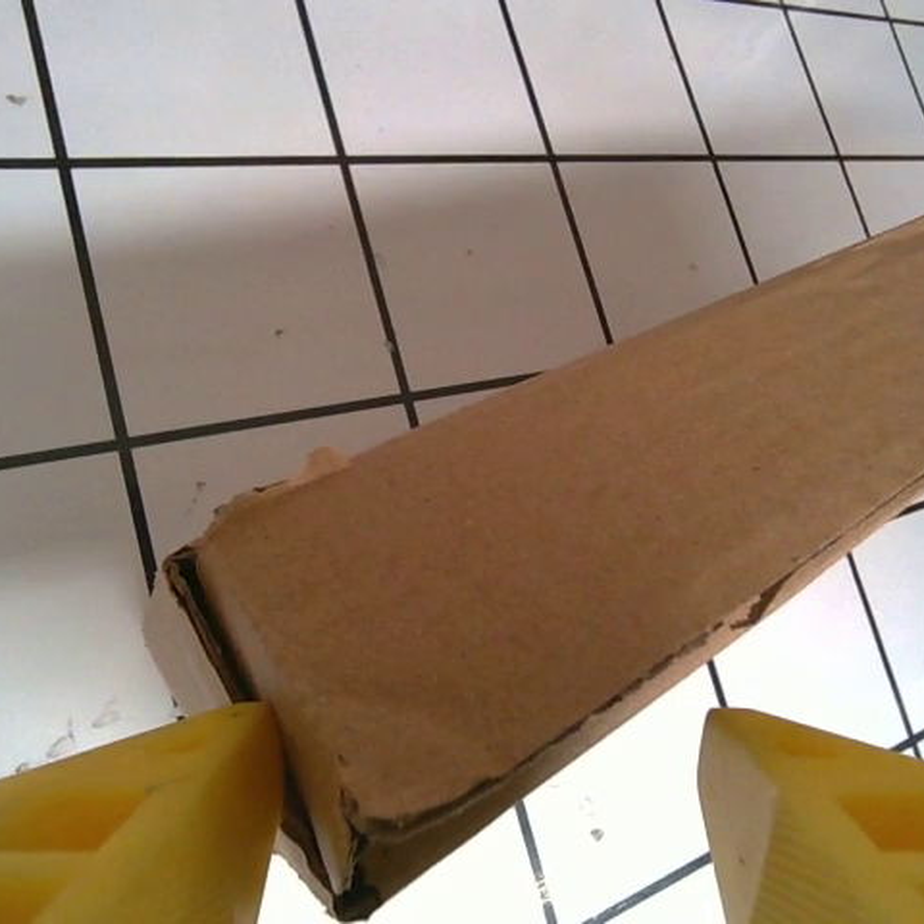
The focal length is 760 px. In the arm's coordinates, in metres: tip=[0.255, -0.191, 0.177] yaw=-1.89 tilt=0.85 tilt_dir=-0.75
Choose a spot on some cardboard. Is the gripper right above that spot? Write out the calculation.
Cardboard: at (464, 597)
Spot straight below the gripper: (491, 743)
Offset right in the image ≈ -0.006 m
Offset up in the image ≈ 0.017 m
Image right, in the arm's axes = (cos(yaw), sin(yaw)) = (cos(-1.89), sin(-1.89)) = (-0.314, -0.949)
Image up, in the arm's axes = (-sin(yaw), cos(yaw)) = (0.949, -0.314)
Move = offset right × image right + offset up × image up = -0.006 × (-0.314, -0.949) + 0.017 × (0.949, -0.314) = (0.018, 0.000) m
Goal = tip + move = (0.255, -0.191) + (0.018, 0.000) = (0.273, -0.191) m
Distance to move = √(0.018² + 0.000²) = 0.018 m
Lined up (within 0.02 m)? 0.018 < 0.02, so yes
